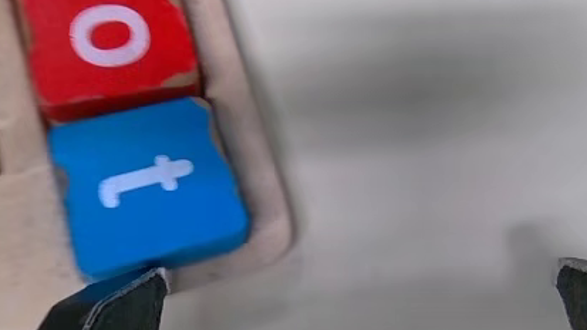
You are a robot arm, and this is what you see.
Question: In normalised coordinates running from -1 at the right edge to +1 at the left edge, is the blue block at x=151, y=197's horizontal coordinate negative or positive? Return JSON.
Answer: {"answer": "positive"}

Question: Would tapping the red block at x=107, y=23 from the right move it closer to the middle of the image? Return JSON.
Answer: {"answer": "no"}

